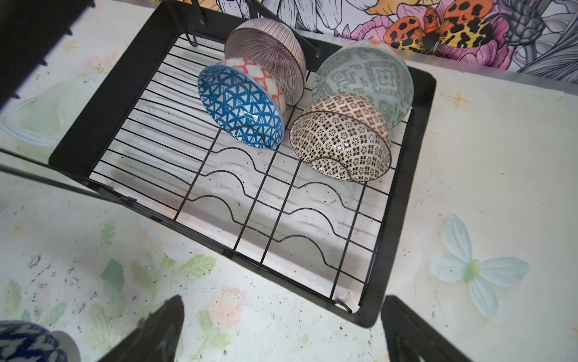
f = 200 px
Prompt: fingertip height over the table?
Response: The drop is 7.0 in.

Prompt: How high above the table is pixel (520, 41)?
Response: Its height is 0.9 in.

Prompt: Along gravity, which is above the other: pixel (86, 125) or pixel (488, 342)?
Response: Pixel (86, 125) is higher.

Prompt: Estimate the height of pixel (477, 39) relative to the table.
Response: Its height is 0.7 in.

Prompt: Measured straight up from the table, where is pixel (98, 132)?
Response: Its height is 1.7 in.

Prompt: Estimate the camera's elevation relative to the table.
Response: It's 11.1 in up.

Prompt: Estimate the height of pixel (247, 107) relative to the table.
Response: It's 1.2 in up.

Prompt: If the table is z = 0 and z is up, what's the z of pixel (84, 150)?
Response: It's 1.8 in up.

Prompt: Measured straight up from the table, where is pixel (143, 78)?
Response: It's 1.3 in up.

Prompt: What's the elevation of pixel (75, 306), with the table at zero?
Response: It's 0.0 in up.

